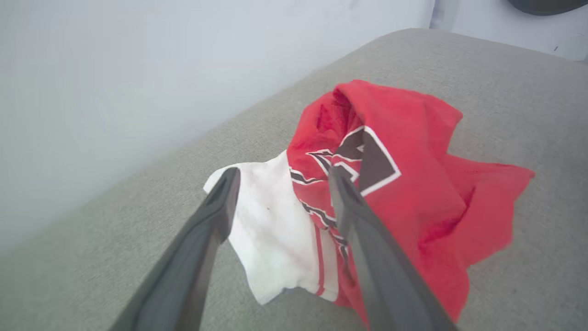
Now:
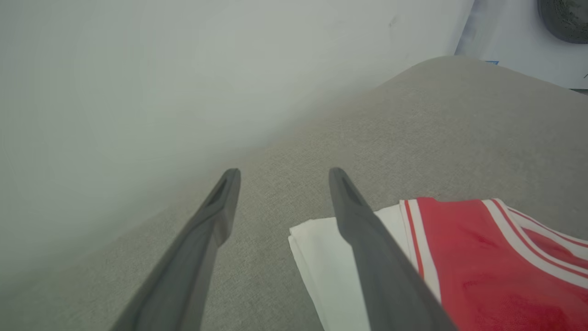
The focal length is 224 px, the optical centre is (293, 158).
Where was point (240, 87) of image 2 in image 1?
[230, 62]
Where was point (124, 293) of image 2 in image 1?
[106, 219]
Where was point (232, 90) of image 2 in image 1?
[223, 64]
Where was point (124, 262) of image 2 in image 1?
[110, 198]
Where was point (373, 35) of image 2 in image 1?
[364, 17]
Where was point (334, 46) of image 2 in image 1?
[323, 26]
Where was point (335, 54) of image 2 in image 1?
[325, 34]
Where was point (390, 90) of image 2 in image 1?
[372, 63]
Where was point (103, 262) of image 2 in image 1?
[93, 199]
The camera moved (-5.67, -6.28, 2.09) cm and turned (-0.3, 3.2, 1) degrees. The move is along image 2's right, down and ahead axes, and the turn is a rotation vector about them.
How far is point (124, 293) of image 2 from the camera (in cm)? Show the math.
In image 1: (106, 219)
Lens distortion: too large to triangulate
Depth by eye ≈ 21.5 cm
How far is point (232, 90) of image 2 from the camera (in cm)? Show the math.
In image 1: (223, 64)
Lens distortion: small
Without the rotation = (223, 64) rotated by (0.3, -3.2, -1) degrees = (207, 62)
Shift in y = 62 - 90 = -28 px
Pixels from centre = 62 - 158 = -96 px
Depth = (focal length × move down - pixels from centre × move ahead) / shift = (224 × (-6.28) - (-96) × 2.09) / (-28) = (-1406.72 - (-200.64)) / (-28) = -1206.08 / (-28) = 43.1 cm
